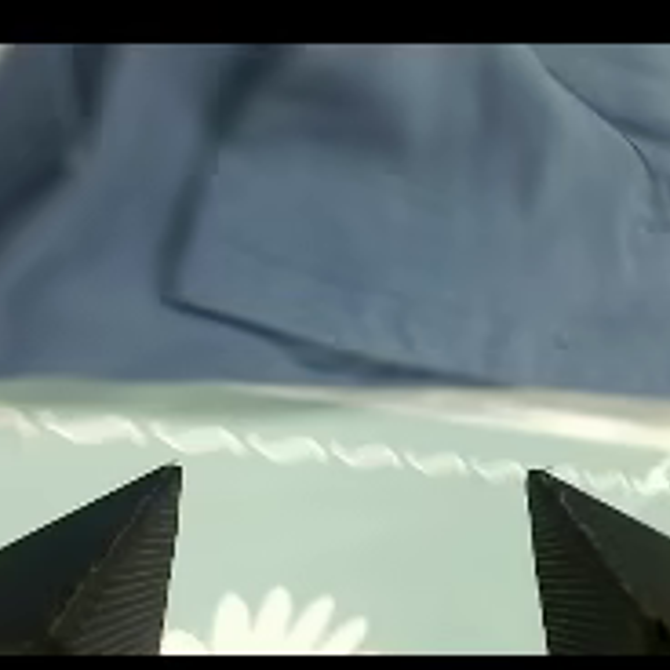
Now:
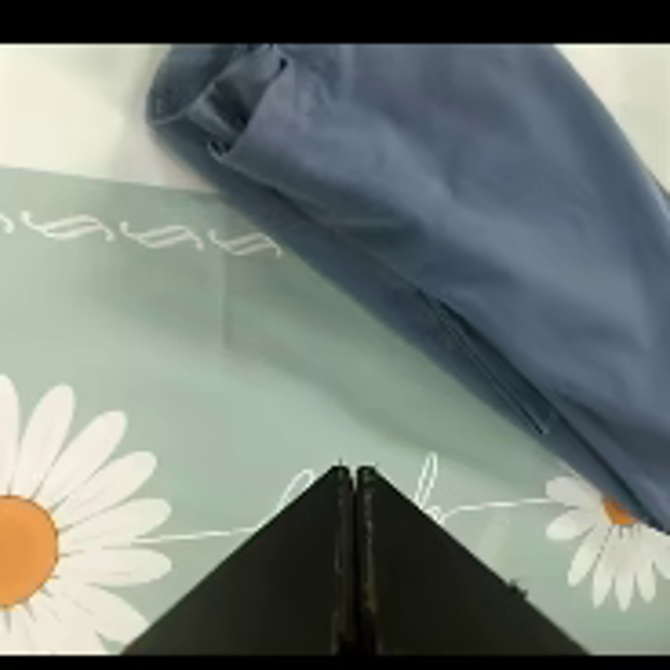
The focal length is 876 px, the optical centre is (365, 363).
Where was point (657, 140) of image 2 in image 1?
out of view
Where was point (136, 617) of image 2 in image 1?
out of view
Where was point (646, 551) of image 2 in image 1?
out of view
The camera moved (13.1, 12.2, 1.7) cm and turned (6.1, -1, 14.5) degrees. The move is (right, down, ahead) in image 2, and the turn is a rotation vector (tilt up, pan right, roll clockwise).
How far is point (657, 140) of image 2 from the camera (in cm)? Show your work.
In image 1: out of view, so can't triangulate
Estimated depth ≈ 49.1 cm
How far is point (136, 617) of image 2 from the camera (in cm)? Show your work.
In image 1: out of view, so can't triangulate
Estimated depth ≈ 31.7 cm
